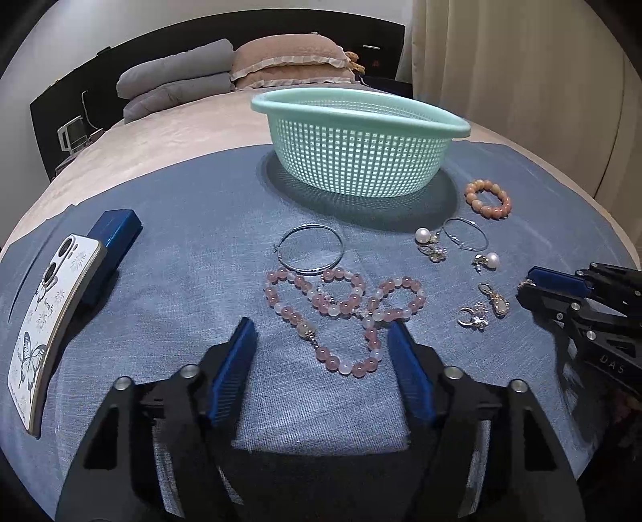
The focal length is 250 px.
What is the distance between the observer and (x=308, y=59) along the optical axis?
980mm

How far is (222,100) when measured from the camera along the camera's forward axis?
0.73 m

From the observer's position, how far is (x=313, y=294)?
0.441 feet

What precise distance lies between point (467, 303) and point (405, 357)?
0.07m

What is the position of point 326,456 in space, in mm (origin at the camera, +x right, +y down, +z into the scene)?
(2, 77, 76)

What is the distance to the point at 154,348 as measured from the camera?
0.341ft

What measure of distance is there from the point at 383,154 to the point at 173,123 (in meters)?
0.61

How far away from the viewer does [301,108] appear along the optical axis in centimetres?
13.3

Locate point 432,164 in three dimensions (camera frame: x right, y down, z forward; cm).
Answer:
(8.9, -7.9, 17.5)

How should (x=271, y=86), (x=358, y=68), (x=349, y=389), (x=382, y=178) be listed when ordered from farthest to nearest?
(x=358, y=68) → (x=271, y=86) → (x=382, y=178) → (x=349, y=389)

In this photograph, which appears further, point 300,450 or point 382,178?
point 382,178

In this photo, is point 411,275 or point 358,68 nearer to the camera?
point 411,275

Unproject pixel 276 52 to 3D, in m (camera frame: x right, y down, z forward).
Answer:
(-0.233, -1.087, 0.925)

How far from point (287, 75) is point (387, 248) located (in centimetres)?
133.6

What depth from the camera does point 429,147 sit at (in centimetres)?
15.1

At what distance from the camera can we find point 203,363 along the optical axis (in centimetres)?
7.7

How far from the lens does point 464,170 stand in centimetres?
27.2

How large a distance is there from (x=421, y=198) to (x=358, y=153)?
92 millimetres

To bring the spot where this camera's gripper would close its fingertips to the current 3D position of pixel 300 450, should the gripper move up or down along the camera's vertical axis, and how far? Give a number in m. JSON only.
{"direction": "down", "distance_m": 0.040}

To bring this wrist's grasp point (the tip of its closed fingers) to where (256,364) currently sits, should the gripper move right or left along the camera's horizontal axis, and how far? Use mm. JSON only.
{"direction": "left", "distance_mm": 30}

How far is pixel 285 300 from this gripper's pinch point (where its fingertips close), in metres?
0.02

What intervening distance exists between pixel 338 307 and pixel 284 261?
46 mm

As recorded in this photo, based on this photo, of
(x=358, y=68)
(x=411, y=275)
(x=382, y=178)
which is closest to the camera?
(x=411, y=275)

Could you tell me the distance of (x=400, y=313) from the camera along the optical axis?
125mm

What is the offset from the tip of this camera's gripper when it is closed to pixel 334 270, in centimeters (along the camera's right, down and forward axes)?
(0.8, -3.0, 1.6)

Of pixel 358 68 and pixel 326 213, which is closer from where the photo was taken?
pixel 326 213

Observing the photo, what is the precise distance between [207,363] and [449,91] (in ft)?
5.56
